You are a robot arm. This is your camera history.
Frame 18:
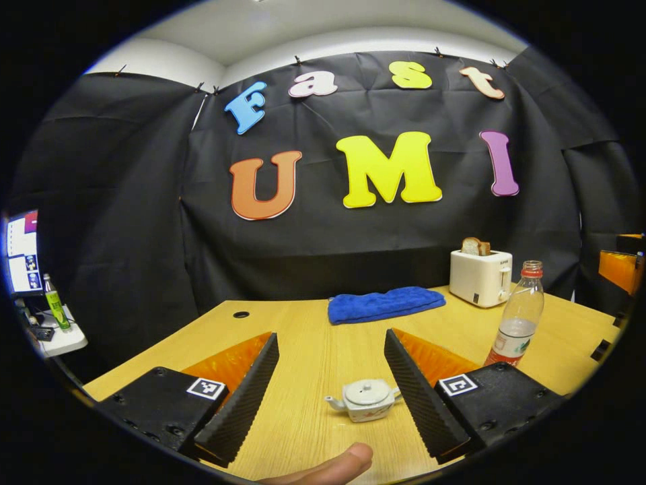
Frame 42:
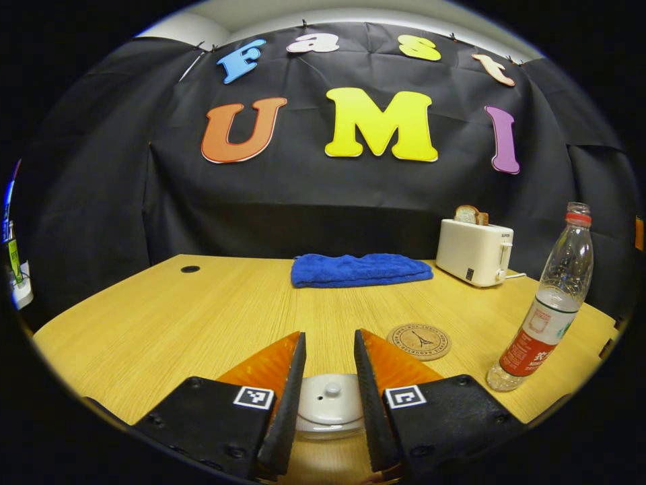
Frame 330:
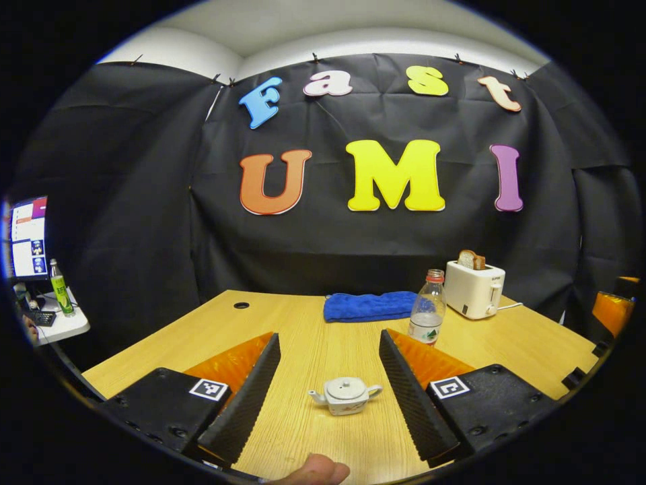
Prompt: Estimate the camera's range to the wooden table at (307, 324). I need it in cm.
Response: 53 centimetres

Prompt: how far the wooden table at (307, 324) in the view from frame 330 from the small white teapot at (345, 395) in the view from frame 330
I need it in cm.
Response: 34 centimetres

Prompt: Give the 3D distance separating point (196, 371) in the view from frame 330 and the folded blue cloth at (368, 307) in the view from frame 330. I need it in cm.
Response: 55 centimetres

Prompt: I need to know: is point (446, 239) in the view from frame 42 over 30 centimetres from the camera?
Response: Yes

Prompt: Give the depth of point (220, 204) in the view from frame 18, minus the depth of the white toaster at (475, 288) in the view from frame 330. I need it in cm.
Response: 30 centimetres

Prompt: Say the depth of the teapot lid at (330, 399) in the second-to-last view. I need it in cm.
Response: 7 centimetres

